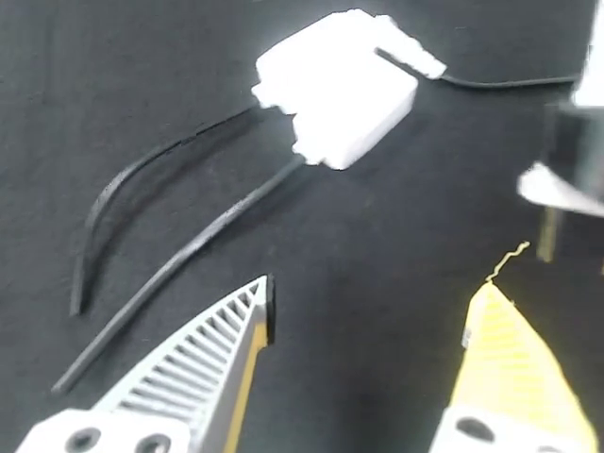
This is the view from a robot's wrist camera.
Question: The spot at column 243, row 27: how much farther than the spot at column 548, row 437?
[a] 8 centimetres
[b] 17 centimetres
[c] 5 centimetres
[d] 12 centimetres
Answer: b

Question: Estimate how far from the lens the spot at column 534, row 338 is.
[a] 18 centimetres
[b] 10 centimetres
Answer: b

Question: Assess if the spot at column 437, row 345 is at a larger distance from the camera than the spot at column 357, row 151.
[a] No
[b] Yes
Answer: a

